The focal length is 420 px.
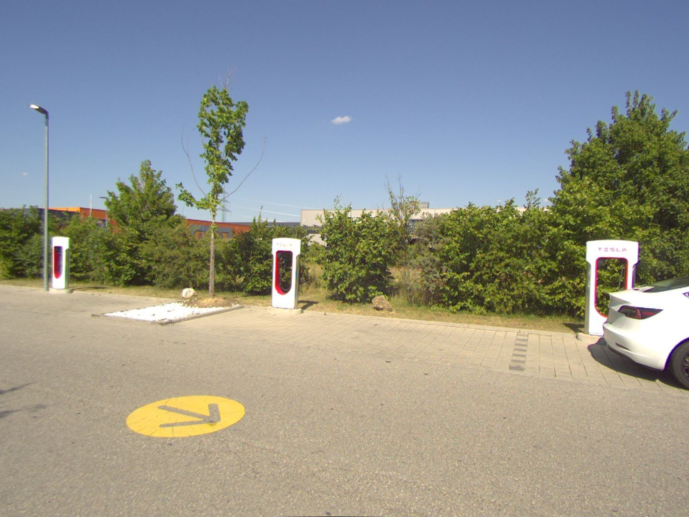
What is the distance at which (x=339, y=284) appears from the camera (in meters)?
12.5

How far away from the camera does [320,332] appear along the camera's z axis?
808 cm

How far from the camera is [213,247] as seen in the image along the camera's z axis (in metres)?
14.4

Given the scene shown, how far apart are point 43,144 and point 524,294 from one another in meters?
16.1

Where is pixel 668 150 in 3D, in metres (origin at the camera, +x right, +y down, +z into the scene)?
(8.72, -2.80, 11.63)

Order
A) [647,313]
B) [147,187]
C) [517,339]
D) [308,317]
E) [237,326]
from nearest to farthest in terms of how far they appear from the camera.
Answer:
[647,313] < [517,339] < [237,326] < [308,317] < [147,187]

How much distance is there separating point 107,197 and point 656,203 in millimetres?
22779

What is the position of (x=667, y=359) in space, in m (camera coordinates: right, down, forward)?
(4.13, 1.24, 5.50)

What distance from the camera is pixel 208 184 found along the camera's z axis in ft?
38.8

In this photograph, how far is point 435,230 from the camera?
1139 cm

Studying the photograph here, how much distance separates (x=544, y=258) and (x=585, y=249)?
236 centimetres

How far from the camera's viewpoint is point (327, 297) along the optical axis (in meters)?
12.9

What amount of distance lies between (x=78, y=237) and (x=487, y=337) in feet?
58.2

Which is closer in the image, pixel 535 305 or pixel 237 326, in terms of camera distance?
pixel 237 326

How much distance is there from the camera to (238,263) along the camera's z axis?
1394 centimetres

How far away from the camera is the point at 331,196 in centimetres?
3310

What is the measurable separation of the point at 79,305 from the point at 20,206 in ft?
38.6

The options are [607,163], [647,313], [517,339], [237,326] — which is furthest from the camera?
[607,163]

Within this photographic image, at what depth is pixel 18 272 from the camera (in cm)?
1972

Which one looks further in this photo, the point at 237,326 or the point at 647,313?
the point at 237,326

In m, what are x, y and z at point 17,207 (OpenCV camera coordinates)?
(-14.91, -2.22, 18.99)

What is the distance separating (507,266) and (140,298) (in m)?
10.2

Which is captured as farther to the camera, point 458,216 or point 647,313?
point 458,216
